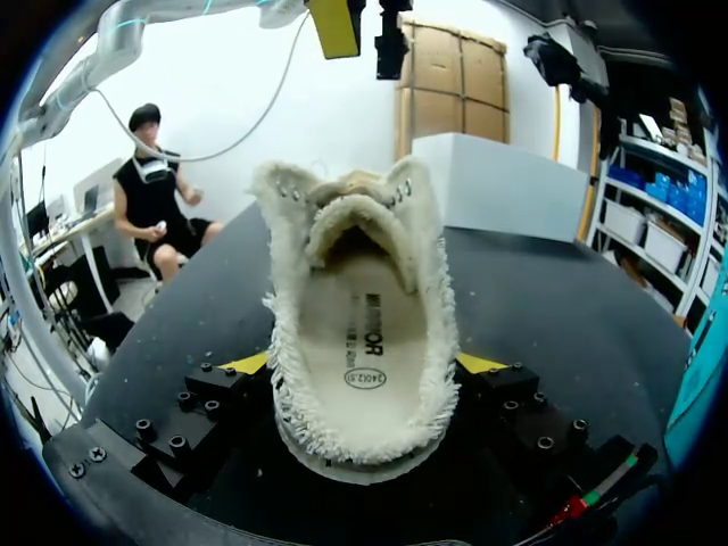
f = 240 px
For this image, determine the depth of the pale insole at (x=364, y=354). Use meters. 0.10 m
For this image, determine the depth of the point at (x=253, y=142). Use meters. 1.29 m
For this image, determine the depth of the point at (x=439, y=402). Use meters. 0.06 m
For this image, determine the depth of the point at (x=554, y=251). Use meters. 0.29 m
